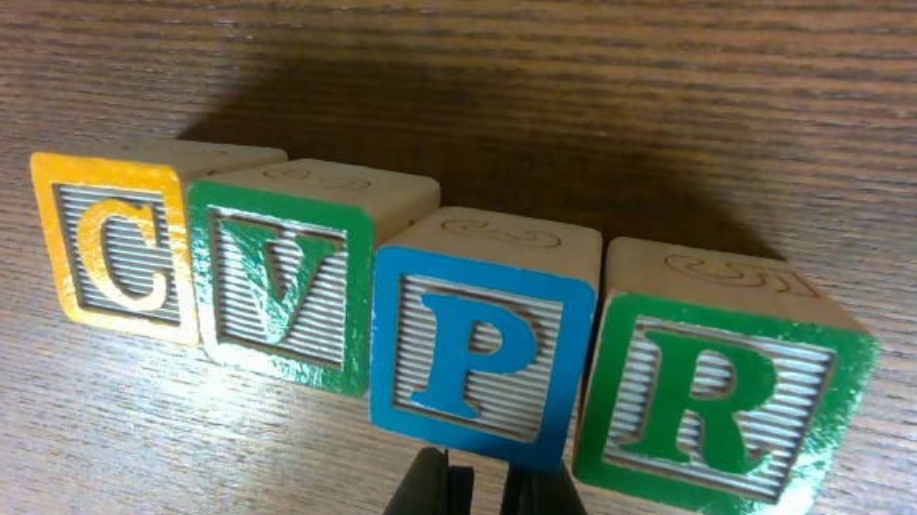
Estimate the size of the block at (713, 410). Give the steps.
True span ≈ 4.0 cm
Opposite edges: (687, 508), (754, 258)
Apparent span = √((754 − 687)² + (508 − 258)²) = 259 px
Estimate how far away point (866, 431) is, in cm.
9.1
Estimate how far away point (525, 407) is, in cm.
7.3
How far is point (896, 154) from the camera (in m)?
0.077
